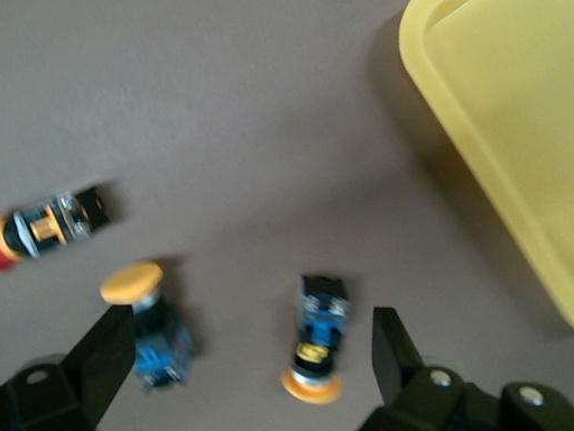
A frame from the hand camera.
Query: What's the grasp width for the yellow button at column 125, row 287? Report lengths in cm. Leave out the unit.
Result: 3.9
